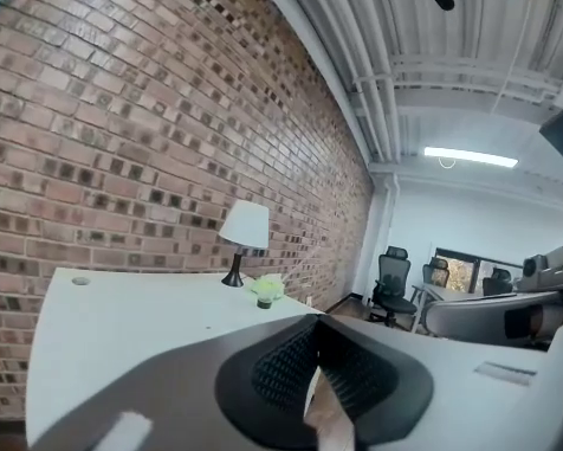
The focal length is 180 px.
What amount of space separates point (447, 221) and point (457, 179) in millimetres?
883

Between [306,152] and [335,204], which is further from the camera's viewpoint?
[335,204]

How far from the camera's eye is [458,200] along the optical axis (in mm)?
2284

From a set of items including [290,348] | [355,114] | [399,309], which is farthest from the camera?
[355,114]

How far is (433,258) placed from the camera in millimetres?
2202

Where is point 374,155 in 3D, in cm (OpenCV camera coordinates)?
(162.7, -127.7, 279.2)

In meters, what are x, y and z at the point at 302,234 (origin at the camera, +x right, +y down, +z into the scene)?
(0.167, 0.077, 1.442)

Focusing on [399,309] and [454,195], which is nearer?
[399,309]

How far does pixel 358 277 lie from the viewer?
316.9 centimetres

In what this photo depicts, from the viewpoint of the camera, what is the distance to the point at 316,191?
150.6 cm

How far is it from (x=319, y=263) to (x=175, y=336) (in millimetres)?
1601

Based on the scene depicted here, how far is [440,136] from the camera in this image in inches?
74.38

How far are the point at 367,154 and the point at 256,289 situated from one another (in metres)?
2.749

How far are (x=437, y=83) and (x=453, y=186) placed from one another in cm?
188.9

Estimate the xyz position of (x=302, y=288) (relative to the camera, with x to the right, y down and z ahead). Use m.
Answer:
(0.180, 0.579, 1.583)

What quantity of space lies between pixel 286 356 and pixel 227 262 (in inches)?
35.55

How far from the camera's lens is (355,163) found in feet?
7.183

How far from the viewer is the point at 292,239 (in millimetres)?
1345

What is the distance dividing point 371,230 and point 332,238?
5.610ft

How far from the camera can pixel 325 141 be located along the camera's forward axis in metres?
1.478

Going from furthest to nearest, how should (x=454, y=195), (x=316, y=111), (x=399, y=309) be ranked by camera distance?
(x=454, y=195), (x=399, y=309), (x=316, y=111)

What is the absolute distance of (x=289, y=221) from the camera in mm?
1278

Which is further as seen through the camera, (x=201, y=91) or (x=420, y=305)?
(x=420, y=305)
